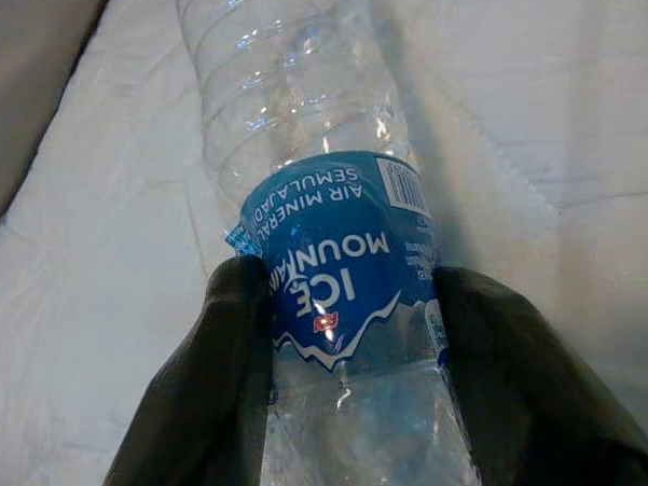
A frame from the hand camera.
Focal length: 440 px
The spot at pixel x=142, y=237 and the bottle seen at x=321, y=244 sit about 134 mm from each other.
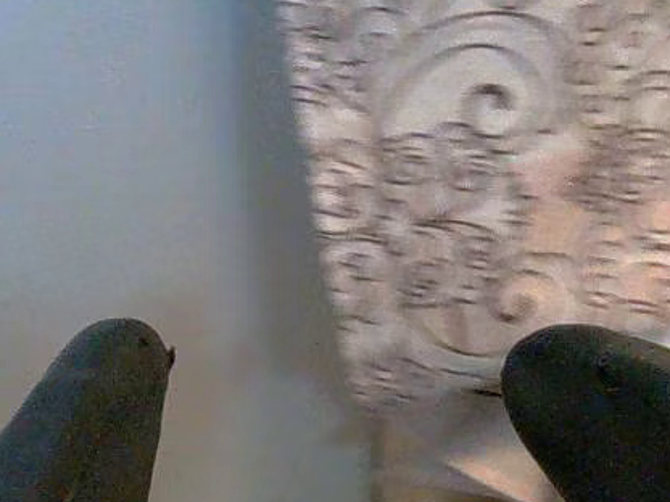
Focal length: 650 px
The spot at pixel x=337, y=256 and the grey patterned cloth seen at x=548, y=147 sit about 100 mm from each other.
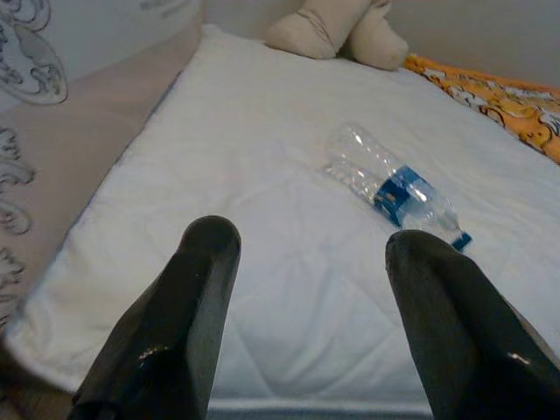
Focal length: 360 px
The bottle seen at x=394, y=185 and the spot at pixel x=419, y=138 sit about 353 mm from each other.
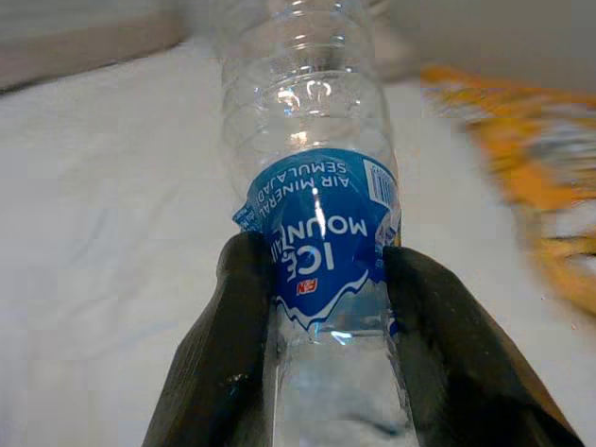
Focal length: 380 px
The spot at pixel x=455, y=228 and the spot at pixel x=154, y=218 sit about 369 mm from each other.
